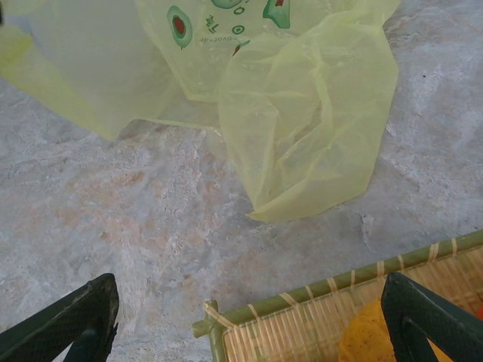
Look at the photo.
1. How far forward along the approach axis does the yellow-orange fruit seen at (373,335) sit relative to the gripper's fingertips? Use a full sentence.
Counting only the direction the gripper points, the yellow-orange fruit seen at (373,335) is ahead of the jaw tips by 2.4cm.
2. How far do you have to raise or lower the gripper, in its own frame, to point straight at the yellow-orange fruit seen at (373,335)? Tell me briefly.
The gripper should go 5.5cm down.
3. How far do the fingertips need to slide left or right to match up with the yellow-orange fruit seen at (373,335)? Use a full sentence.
The left/right displacement of the yellow-orange fruit seen at (373,335) relative to the tool tip is 6.0cm right.
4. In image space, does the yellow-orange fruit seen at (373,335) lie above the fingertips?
No.
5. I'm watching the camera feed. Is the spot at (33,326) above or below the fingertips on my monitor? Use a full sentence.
In the image, the spot at (33,326) is below the fingertips.
